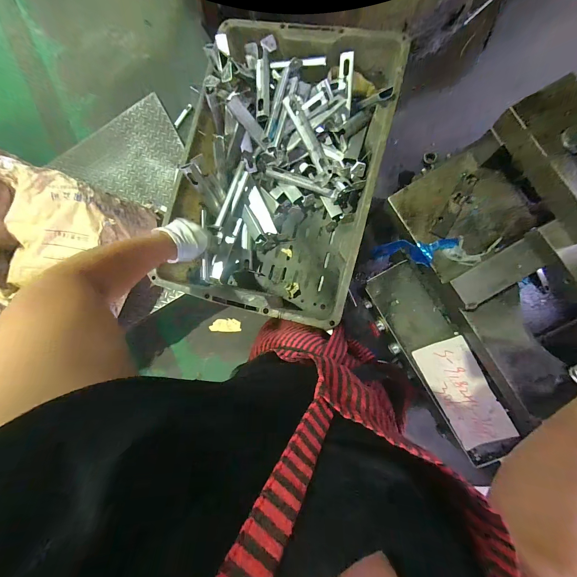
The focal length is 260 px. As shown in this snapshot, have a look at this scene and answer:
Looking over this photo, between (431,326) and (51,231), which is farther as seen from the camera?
(51,231)

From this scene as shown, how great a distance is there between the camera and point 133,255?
343 mm

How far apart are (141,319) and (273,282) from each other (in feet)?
2.814

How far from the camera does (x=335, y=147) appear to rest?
23.89 inches

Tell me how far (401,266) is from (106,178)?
1.296 meters

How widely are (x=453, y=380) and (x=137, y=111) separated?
5.081ft

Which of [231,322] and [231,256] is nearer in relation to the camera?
[231,256]

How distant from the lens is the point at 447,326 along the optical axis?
503 millimetres

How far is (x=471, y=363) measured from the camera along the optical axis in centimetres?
48.3

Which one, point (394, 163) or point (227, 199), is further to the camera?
point (394, 163)

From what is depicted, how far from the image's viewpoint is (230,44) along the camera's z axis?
570 millimetres

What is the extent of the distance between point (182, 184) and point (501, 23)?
2.586 metres

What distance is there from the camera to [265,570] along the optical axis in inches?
4.33

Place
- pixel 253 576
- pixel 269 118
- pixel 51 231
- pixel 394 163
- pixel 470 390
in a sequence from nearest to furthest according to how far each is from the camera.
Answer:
pixel 253 576 → pixel 470 390 → pixel 269 118 → pixel 51 231 → pixel 394 163

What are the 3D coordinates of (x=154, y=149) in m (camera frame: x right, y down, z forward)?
(-0.580, -0.604, 1.123)

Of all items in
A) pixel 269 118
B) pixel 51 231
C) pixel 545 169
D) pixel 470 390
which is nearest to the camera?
pixel 545 169

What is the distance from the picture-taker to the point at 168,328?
1287 mm

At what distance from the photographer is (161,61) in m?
1.479

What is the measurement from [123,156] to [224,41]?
0.910 metres

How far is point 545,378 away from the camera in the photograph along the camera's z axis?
39.7 centimetres

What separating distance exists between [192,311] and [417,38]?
5.699 ft

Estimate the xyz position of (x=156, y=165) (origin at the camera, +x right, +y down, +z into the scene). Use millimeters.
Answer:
(-568, -529, 1113)

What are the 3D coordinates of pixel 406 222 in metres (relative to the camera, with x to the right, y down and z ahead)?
(0.203, -0.113, 0.446)
